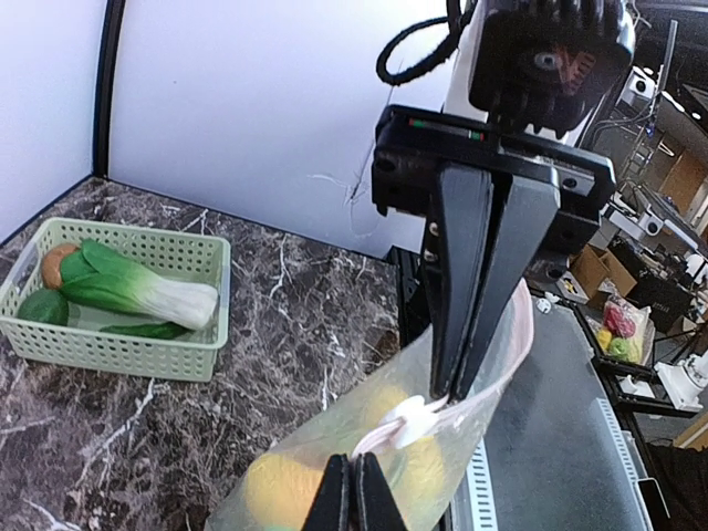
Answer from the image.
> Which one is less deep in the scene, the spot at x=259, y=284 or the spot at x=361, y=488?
The spot at x=361, y=488.
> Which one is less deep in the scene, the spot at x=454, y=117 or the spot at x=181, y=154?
The spot at x=454, y=117.
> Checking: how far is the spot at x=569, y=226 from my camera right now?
About 14.6cm.
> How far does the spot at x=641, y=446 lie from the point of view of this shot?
About 55.7cm.
